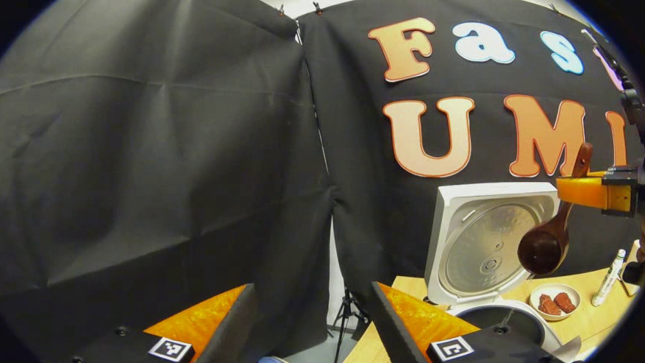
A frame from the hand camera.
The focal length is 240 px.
Query: hey which is further back, pixel (x=333, y=265) or pixel (x=455, y=199)
Result: Pixel (x=333, y=265).
Query: Say how far pixel (x=393, y=165) is from pixel (x=455, y=199).
Result: 63.0 cm.
Query: Is pixel (x=128, y=163) further back in the scene than pixel (x=199, y=62)? (yes/no)
Result: No.
Query: What's the distance from my viewpoint to pixel (x=415, y=352)?
Result: 6.3 cm.
Query: In this picture, how far from the camera is pixel (x=378, y=231)?
Result: 100.8 cm.
Query: what is distance of pixel (x=393, y=165) to the camera
Result: 89.5 cm.
Query: Between pixel (x=378, y=231) and pixel (x=199, y=62), how far is it?
Result: 98.7 cm.
